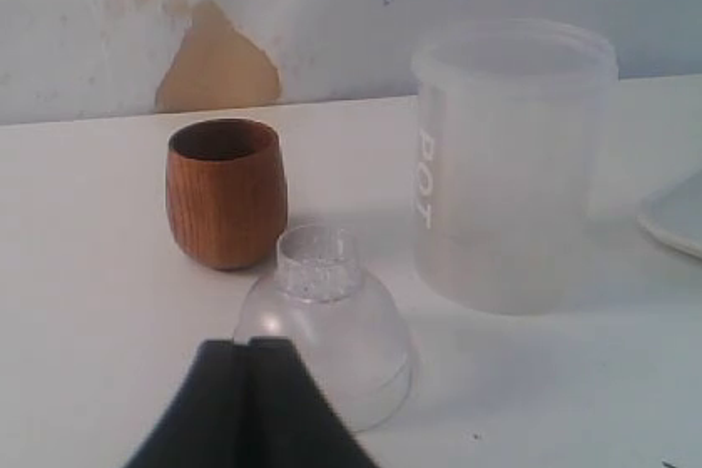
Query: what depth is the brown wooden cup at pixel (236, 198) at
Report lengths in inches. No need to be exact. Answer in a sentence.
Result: The camera is separated from the brown wooden cup at pixel (236, 198) by 19 in.
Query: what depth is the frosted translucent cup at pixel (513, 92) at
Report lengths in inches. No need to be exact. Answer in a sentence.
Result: The camera is separated from the frosted translucent cup at pixel (513, 92) by 15 in.
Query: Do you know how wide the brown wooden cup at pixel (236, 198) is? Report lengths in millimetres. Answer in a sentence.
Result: In reality, the brown wooden cup at pixel (236, 198) is 72 mm wide.
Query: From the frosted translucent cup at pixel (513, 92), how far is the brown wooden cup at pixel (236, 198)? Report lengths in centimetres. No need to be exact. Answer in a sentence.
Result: The direct distance between the frosted translucent cup at pixel (513, 92) and the brown wooden cup at pixel (236, 198) works out to 16 cm.
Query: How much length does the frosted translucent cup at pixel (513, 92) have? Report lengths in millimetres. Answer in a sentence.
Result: The physical length of the frosted translucent cup at pixel (513, 92) comes to roughly 159 mm.
